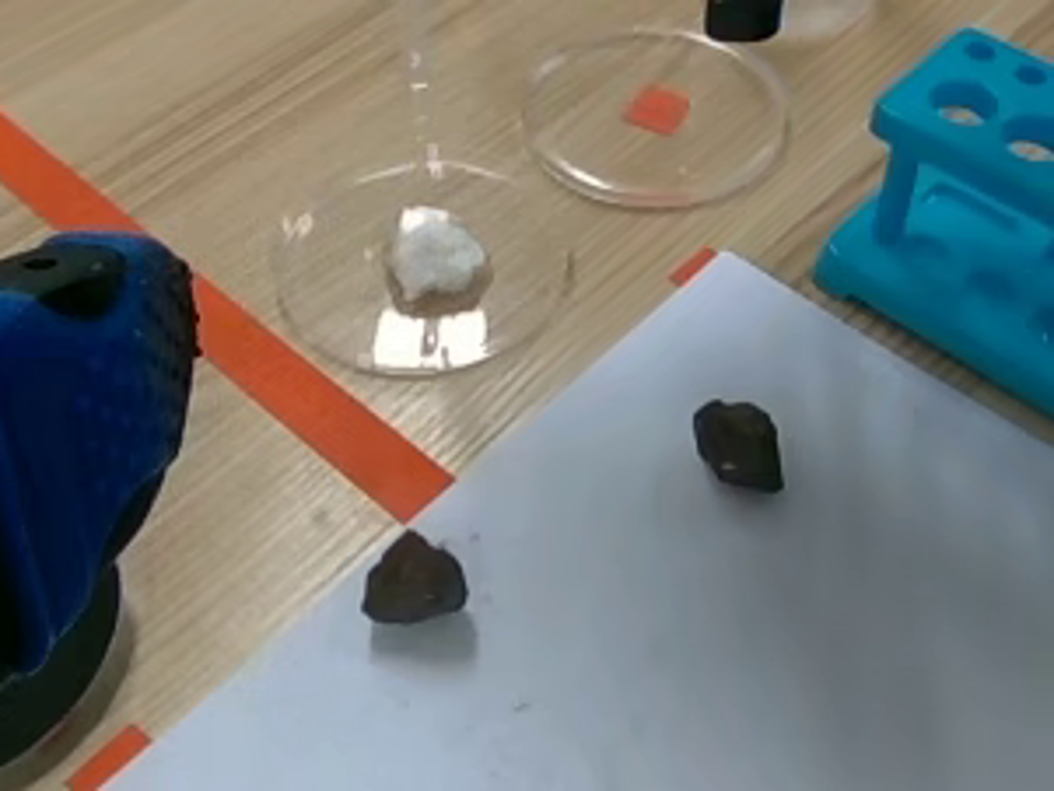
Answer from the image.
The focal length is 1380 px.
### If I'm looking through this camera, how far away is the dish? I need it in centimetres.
42.5cm

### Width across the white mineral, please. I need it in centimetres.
3.1cm

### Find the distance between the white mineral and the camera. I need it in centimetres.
42.2cm

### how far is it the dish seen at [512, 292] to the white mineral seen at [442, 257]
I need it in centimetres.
2.4cm

